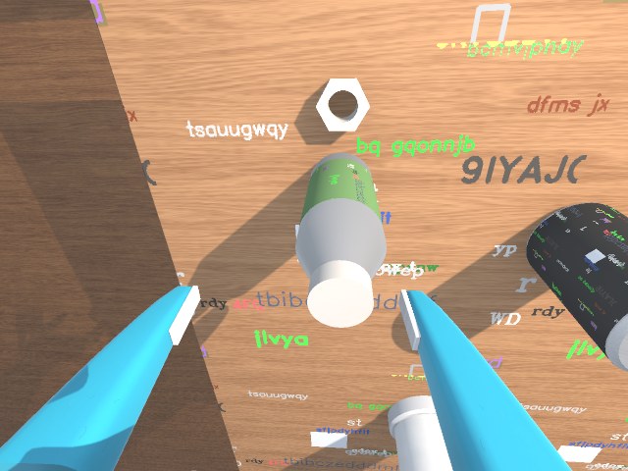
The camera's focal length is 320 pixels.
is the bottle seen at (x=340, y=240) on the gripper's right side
Yes.
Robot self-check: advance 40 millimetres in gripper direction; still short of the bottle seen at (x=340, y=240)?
No.
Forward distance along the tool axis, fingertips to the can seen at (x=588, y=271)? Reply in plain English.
In the gripper's forward direction, the gap from the tips to the can seen at (x=588, y=271) measures 61 millimetres.
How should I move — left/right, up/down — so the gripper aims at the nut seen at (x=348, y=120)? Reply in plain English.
Relative to where the gripper currently aims, the nut seen at (x=348, y=120) lies 29 millimetres right and 57 millimetres up.
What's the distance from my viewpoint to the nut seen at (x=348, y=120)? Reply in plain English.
The nut seen at (x=348, y=120) has a depth from the camera of 229 millimetres.
